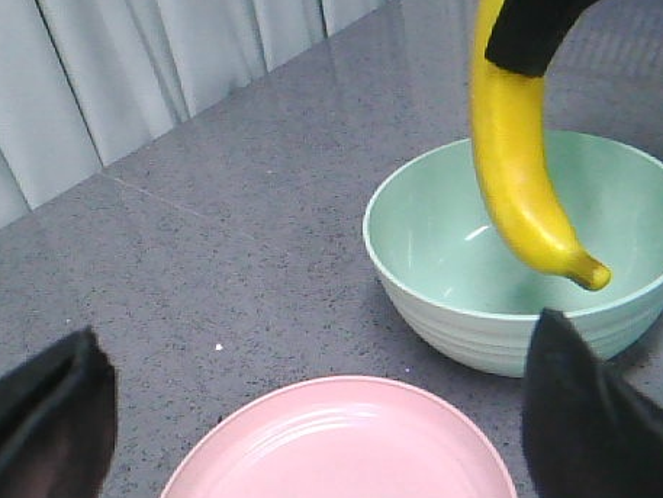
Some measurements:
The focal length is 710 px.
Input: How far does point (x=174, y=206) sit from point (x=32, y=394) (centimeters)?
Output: 63.1 centimeters.
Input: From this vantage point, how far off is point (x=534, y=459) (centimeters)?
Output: 11.3 centimeters.
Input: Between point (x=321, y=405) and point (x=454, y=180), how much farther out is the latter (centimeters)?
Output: 7.6 centimeters.
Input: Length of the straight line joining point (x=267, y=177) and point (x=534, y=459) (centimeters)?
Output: 62.9 centimeters.
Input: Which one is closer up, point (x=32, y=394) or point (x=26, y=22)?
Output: Point (x=32, y=394).
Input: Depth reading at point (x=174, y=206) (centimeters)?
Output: 71.1 centimeters.
